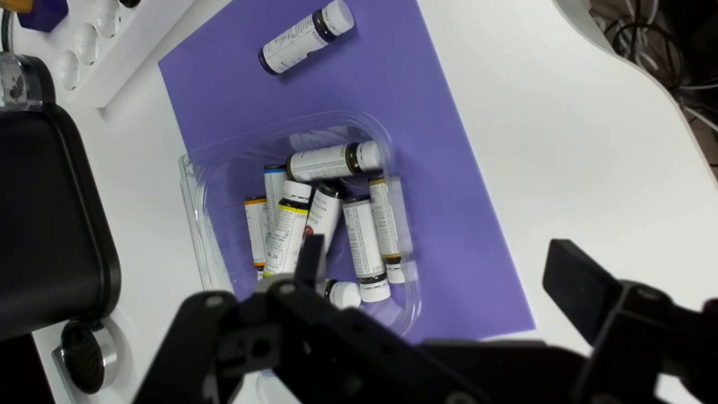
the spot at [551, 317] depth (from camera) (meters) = 0.269
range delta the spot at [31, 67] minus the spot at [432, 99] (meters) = 0.209
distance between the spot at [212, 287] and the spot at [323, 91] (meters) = 0.227
